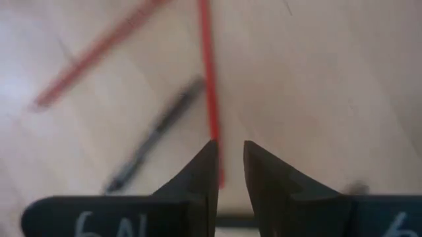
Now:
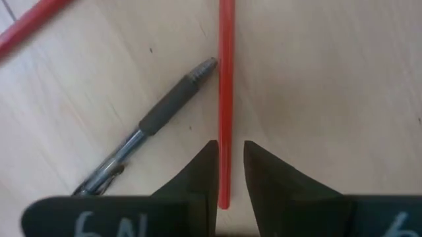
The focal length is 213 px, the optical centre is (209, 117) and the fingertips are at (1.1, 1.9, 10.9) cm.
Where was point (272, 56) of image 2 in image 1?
[242, 73]
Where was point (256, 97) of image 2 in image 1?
[235, 104]
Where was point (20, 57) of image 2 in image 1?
[73, 88]
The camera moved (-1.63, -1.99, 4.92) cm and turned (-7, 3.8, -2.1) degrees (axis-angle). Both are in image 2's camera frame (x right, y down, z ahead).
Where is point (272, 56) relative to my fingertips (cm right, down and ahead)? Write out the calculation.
Match in image 1: (242, 73)
Lens distortion: small
With the camera's turn undone = (242, 73) rotated by (7, -3.8, 2.1) degrees = (231, 47)
Shift in x = 231 − 272 = -41 px
Pixels from centre = 231 − 209 = 22 px
Depth = (focal length × move right − pixels from centre × move ahead) / shift = (213 × (-1.63) − 22 × 4.92) / (-41) = (-347.19 − 108.24) / (-41) = -455.43 / (-41) = 11.1 cm
Right of the camera = (x − centre x) × depth / focal length = (272 − 209) × 11.1 / 213 = 3.3 cm
Down from the camera = (y − centre y) × depth / focal length = (56 − 117) × 11.1 / 213 = -3.2 cm
Offset = (right, down, depth) − fingertips = (3.3, -3.2, 11.1) − (1.1, 1.9, 10.9) = (2.2, -5.1, 0.2) cm
Would closing now pinch that exact spot? no
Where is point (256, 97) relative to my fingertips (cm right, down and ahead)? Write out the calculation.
Match in image 1: (235, 104)
Lens distortion: small
With the camera's turn undone = (235, 104) rotated by (7, -3.8, 2.1) degrees = (222, 78)
Shift in x = 222 − 256 = -34 px
Pixels from centre = 222 − 209 = 13 px
Depth = (focal length × move right − pixels from centre × move ahead) / shift = (213 × (-1.63) − 13 × 4.92) / (-34) = (-347.19 − 63.96) / (-34) = -411.15 / (-34) = 12.1 cm
Right of the camera = (x − centre x) × depth / focal length = (256 − 209) × 12.1 / 213 = 2.7 cm
Down from the camera = (y − centre y) × depth / focal length = (97 − 117) × 12.1 / 213 = -1.1 cm
Offset = (right, down, depth) − fingertips = (2.7, -1.1, 12.1) − (1.1, 1.9, 10.9) = (1.6, -3.0, 1.2) cm
Would closing now pinch that exact spot? no
